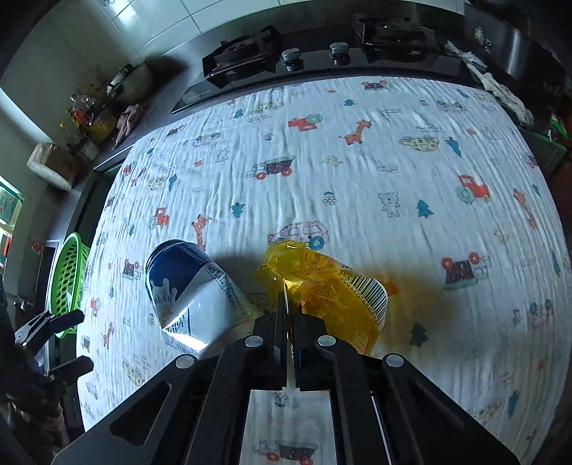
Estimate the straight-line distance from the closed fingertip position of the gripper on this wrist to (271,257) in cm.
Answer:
3.0

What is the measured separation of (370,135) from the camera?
21.3cm

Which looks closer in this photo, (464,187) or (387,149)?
(464,187)

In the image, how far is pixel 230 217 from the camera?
0.735 feet

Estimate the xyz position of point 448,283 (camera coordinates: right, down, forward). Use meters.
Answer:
(0.131, 0.032, 0.139)

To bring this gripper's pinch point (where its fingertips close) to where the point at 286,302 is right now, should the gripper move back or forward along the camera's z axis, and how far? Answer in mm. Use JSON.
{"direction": "back", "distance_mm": 19}

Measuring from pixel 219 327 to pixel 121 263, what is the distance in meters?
0.245

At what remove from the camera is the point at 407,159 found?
0.618 ft

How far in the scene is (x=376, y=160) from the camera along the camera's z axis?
0.652 ft

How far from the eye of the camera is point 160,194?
0.283m

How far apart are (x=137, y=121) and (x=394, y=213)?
2.551 ft

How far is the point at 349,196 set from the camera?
0.193 metres

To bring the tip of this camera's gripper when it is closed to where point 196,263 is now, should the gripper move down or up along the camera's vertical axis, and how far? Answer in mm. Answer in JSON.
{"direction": "up", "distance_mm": 21}

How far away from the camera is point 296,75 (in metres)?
0.329

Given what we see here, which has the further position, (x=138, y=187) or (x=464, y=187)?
(x=138, y=187)

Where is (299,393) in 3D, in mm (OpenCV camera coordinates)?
(11, 118, 144)

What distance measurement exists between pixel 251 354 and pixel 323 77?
1.339 ft

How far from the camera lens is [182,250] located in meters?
0.162

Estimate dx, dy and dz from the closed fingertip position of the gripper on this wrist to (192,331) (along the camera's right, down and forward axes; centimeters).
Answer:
(-6.4, 2.3, 0.3)

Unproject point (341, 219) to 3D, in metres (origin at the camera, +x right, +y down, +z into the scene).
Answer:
(0.049, -0.021, 0.187)

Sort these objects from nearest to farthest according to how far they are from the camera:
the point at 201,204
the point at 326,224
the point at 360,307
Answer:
the point at 360,307
the point at 326,224
the point at 201,204

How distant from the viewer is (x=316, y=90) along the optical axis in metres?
0.272

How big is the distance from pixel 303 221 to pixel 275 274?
0.082 metres

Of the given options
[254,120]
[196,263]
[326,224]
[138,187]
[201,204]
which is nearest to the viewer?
[196,263]

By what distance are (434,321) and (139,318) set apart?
0.307 m

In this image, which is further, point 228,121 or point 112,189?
point 112,189

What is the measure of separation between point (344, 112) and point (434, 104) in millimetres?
138
